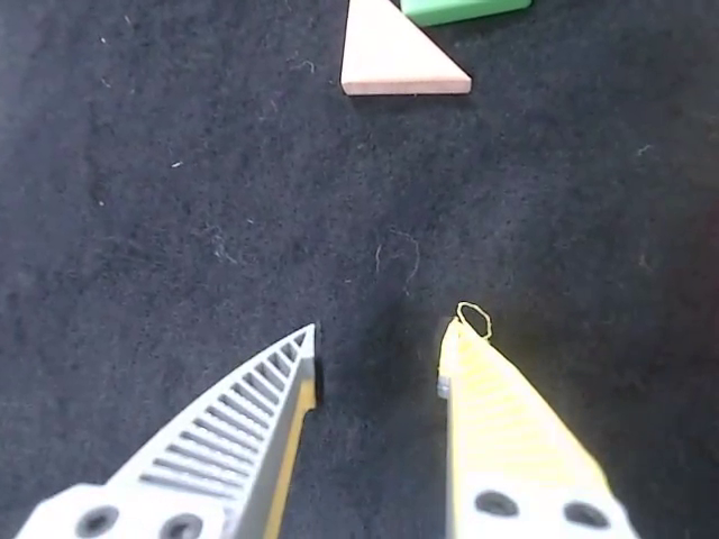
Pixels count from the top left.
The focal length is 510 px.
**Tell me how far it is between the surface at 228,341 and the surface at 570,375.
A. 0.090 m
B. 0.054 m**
A.

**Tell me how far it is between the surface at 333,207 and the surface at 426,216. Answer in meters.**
0.026 m

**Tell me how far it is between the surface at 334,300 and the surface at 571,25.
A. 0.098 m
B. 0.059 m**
A.

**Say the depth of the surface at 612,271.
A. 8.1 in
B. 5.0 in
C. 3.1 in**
B.

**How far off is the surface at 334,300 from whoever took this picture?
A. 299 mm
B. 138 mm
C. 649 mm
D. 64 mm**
B.

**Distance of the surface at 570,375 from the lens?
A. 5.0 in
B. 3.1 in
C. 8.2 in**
A.

